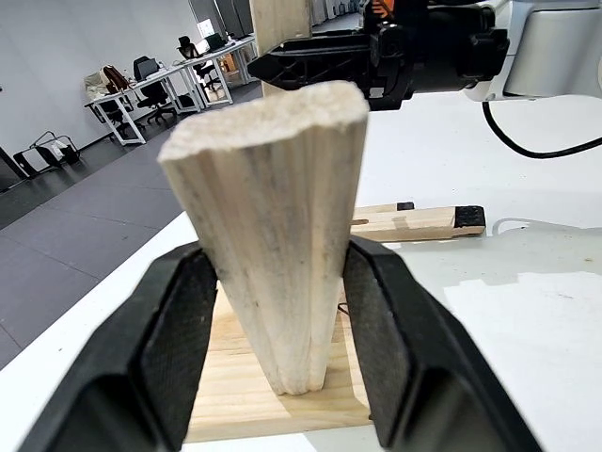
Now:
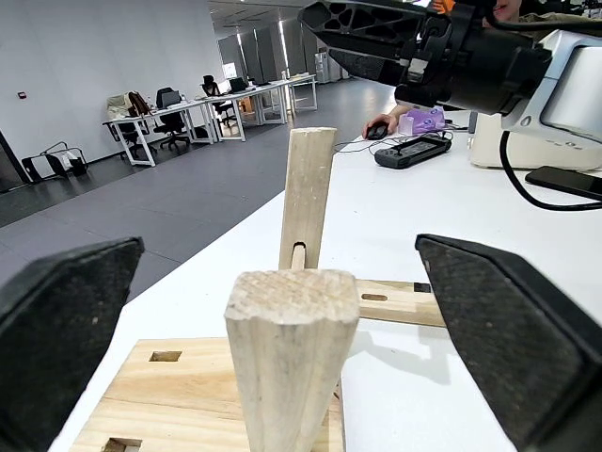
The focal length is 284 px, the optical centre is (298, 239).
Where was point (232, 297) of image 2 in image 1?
moved
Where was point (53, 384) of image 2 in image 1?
on the gripper
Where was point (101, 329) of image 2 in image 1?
on the gripper
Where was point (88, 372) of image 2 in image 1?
on the gripper
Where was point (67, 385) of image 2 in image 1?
on the gripper
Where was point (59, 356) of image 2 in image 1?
on the gripper
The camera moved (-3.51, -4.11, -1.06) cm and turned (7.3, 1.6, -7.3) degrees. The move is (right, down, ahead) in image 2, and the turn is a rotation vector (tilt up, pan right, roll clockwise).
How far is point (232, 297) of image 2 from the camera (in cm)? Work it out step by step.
Match in image 1: it moved, so can't triangulate
Depth by eye: about 9.6 cm
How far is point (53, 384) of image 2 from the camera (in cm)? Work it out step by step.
Match in image 1: it moves with the camera, so can't triangulate
Depth by eye: about 6.0 cm
